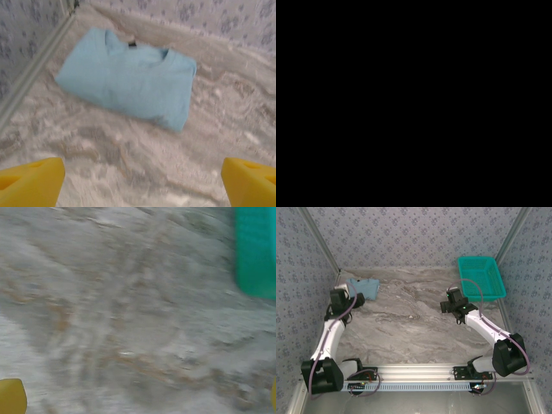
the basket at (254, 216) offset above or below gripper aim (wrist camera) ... up 37 mm
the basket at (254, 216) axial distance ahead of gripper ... 174 mm
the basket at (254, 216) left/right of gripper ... right
